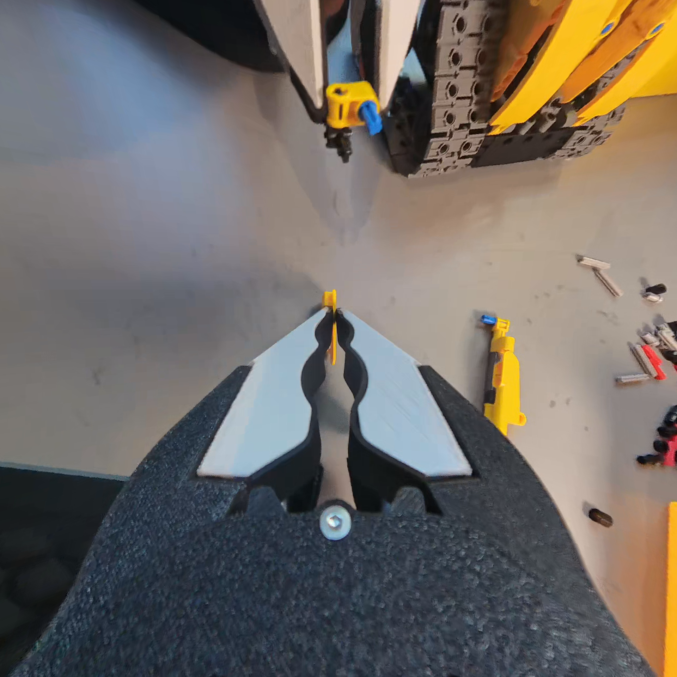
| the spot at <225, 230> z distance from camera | 162 mm |
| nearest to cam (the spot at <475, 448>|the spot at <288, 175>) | The spot at <475, 448> |
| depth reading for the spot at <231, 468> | 64 mm |
